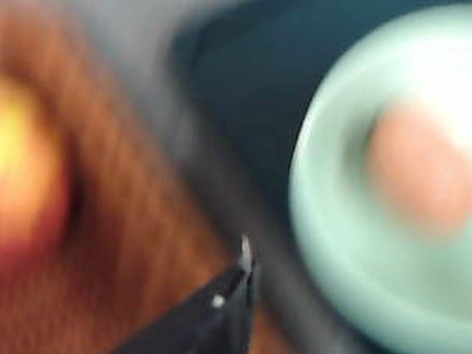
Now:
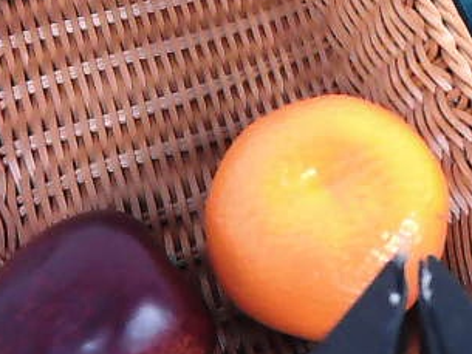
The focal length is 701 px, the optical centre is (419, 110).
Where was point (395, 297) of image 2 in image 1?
on the gripper
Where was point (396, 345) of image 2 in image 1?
on the gripper
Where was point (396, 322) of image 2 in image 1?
on the gripper
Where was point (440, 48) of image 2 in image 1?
out of view
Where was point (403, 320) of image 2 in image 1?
on the gripper
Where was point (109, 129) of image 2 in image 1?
out of view
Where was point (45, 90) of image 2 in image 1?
out of view
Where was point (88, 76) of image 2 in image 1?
out of view
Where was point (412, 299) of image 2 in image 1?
on the gripper
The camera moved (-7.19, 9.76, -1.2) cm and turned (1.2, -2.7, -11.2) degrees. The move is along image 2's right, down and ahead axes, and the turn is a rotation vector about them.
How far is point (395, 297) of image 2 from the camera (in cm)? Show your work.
Same point in image 1: it moves with the camera, so can't triangulate
Depth ≈ 10.8 cm
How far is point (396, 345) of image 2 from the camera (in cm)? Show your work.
Same point in image 1: it moves with the camera, so can't triangulate
Depth ≈ 9.6 cm
